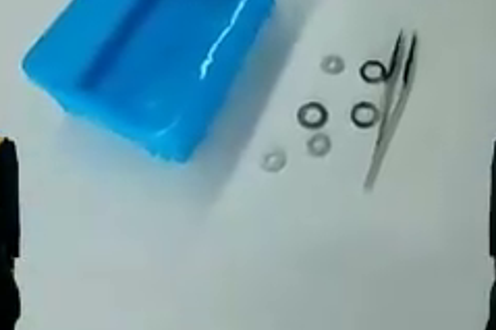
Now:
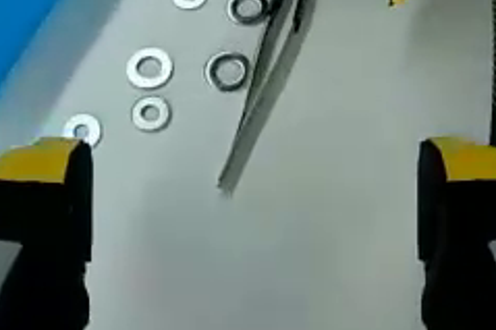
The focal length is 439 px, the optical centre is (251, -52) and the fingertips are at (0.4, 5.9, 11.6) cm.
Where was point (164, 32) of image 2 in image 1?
[318, 90]
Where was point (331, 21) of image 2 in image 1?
[428, 78]
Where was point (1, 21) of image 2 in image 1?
[206, 91]
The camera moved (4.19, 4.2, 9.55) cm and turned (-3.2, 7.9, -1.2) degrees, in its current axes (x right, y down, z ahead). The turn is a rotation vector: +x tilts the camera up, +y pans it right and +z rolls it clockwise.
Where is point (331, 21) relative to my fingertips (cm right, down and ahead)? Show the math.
In image 1: (428, 78)
Lens distortion: too large to triangulate
Depth ≈ 19.2 cm
Right of the camera = (x − centre x) × depth / focal length = (331 − 251) × 19.2 / 439 = 3.5 cm
Down from the camera = (y − centre y) × depth / focal length = (21 − (-52)) × 19.2 / 439 = 3.2 cm
From the fingertips = (right, down, depth) − fingertips = (3.5, 3.2, 19.2) − (0.4, 5.9, 11.6) = (3.1, -2.7, 7.6) cm
Is that point where the fingertips would close? no
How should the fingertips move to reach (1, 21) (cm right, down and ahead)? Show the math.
In image 1: (206, 91)
Lens distortion: too large to triangulate
Depth ≈ 15.9 cm
Right of the camera ≈ -10.4 cm
Down from the camera ≈ 3.0 cm
From the fingertips = (right, down, depth) − fingertips = (-10.4, 3.0, 15.9) − (0.4, 5.9, 11.6) = (-10.8, -2.9, 4.3) cm
Is that point where the fingertips would close? no
